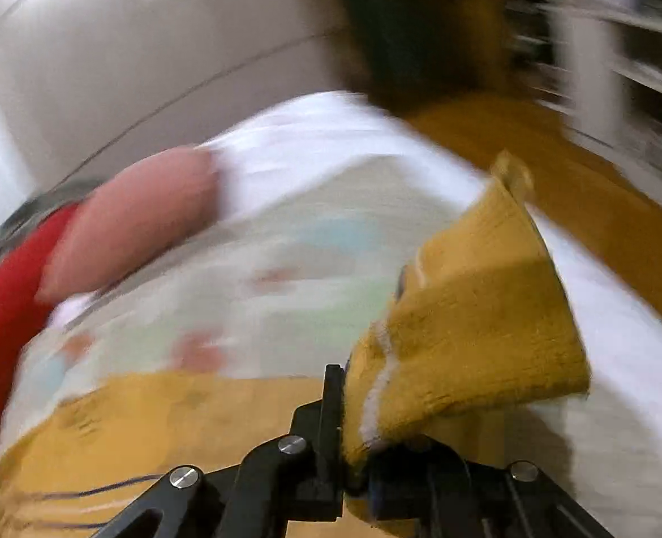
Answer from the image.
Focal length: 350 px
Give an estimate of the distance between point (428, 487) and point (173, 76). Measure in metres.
~2.203 meters

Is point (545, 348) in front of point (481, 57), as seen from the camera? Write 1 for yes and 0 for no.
1

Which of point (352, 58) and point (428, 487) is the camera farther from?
Point (352, 58)

